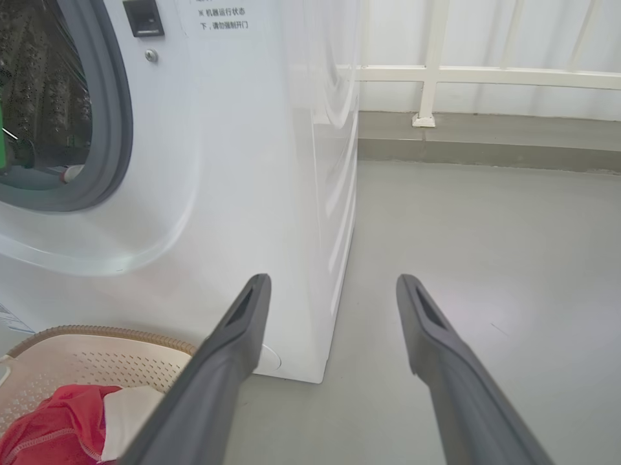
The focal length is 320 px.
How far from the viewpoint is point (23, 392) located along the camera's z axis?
401 millimetres

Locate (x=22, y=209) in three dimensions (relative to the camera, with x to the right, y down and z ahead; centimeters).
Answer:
(-33.2, -2.6, 36.7)

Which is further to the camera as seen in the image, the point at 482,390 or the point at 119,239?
the point at 119,239

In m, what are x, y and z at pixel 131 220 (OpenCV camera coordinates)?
(-0.188, -0.012, 0.337)

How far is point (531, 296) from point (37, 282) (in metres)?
0.815

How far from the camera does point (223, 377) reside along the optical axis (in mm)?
67

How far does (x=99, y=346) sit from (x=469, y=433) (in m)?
0.503

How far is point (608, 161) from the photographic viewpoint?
898mm

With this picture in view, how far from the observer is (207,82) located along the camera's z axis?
0.697 feet

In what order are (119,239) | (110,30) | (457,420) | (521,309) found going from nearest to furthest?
(457,420) → (110,30) → (119,239) → (521,309)

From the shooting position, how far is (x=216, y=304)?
1.199ft

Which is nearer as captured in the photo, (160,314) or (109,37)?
(109,37)

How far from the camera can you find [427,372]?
0.077m

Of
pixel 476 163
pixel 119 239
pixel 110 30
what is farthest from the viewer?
pixel 476 163

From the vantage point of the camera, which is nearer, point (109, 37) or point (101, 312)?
point (109, 37)

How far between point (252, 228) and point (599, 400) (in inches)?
21.98

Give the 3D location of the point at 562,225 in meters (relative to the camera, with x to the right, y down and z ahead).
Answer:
(0.621, -0.020, 0.752)

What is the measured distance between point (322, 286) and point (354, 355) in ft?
0.646

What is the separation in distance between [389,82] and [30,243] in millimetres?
1102

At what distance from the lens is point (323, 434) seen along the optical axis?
41.9cm

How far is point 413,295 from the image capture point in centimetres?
9.0

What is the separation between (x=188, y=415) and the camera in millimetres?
58

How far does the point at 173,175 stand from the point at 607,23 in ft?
4.314
